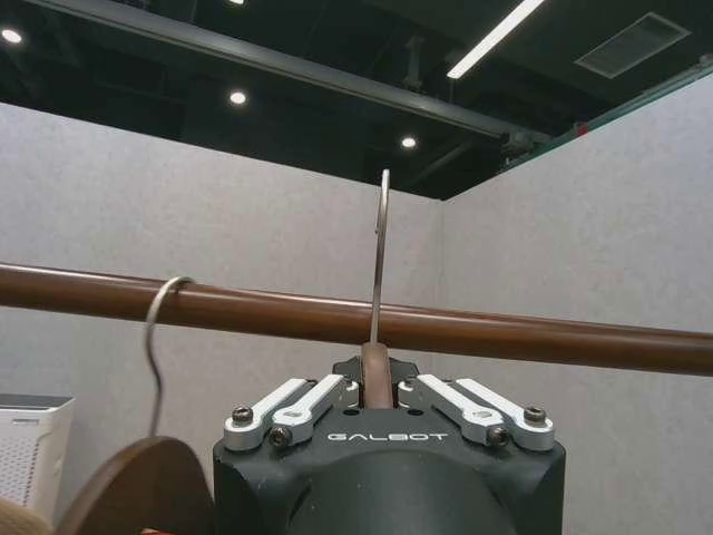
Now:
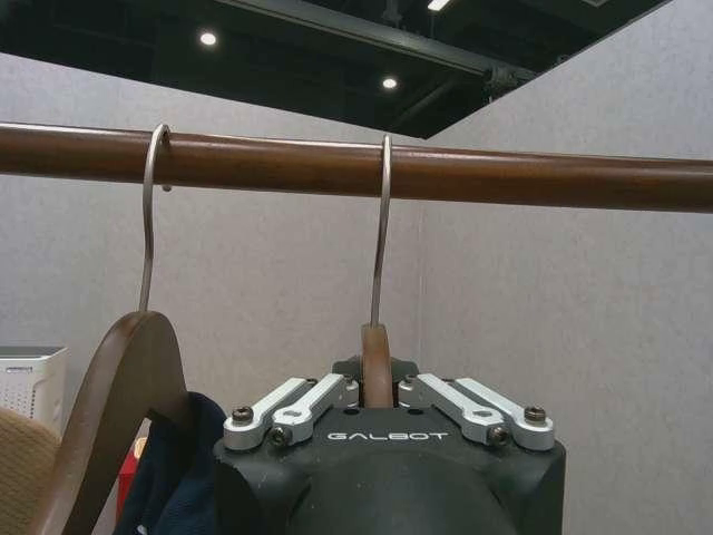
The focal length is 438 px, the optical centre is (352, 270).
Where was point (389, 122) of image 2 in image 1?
[407, 178]
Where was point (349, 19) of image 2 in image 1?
[372, 84]
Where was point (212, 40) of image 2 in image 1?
[241, 99]
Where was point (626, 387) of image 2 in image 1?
[655, 475]
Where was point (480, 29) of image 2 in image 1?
[498, 95]
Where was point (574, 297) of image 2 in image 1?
[595, 371]
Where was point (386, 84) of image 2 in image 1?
[405, 143]
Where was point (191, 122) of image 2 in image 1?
[215, 179]
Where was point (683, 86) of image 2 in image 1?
[702, 166]
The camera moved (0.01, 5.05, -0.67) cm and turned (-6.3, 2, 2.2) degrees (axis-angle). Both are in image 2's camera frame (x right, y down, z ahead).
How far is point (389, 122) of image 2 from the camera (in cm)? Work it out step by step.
Same point in image 1: (407, 178)
Lens distortion: small
Corrected for the turn = (407, 178) rotated by (6.3, -2, -2.2) degrees = (388, 125)
Disparity in y = 125 - 122 = 3 px, too small to triangulate
Estimated depth ~ 588.8 cm
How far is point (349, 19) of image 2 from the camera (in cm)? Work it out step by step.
Same point in image 1: (372, 84)
Lens distortion: small
Corrected for the turn = (372, 84) rotated by (6.3, -2, -2.2) degrees = (349, 24)
Disparity in y = 24 - 19 = 5 px, too small to triangulate
Estimated depth ~ 366.1 cm
